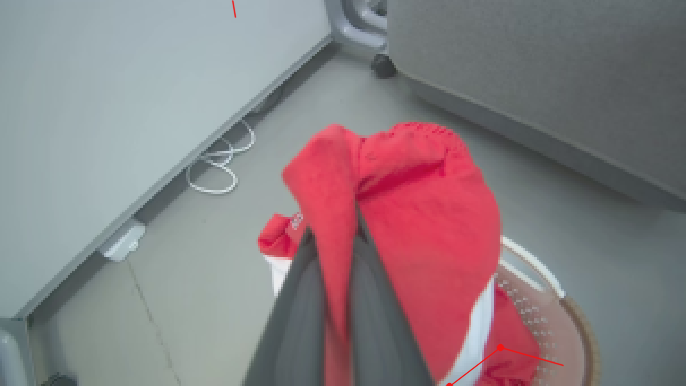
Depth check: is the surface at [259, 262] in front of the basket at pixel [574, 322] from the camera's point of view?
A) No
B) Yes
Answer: A) No
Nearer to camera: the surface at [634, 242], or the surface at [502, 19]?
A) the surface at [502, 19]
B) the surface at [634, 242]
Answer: A) the surface at [502, 19]
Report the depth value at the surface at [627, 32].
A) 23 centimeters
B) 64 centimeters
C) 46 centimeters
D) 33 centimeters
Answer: A) 23 centimeters
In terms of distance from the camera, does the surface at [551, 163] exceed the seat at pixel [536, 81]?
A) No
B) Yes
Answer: B) Yes
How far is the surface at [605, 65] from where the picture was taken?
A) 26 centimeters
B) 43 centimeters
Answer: A) 26 centimeters
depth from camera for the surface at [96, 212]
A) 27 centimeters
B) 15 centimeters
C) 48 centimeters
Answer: C) 48 centimeters
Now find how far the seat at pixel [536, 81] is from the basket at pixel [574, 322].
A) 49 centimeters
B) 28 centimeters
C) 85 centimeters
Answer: B) 28 centimeters
